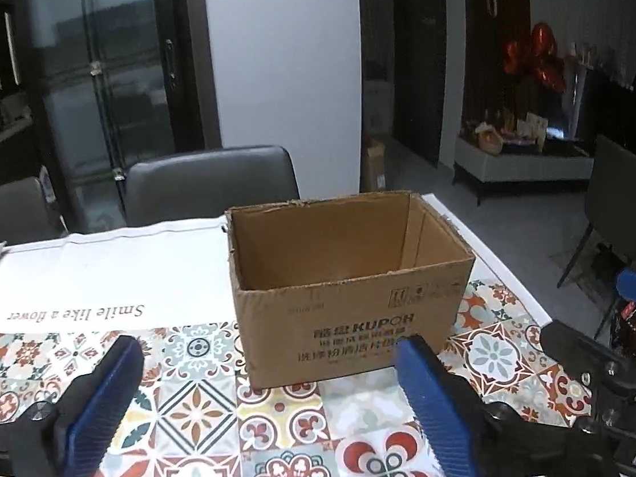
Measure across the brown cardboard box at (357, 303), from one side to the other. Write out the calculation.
True span ≈ 20.2 cm
Opposite edges: (343, 198), (366, 370)
Apparent span = sqrt((366 - 343)^2 + (370 - 198)^2) = 174 px
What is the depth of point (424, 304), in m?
0.32
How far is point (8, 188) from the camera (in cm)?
73.3
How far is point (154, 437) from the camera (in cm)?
32.0
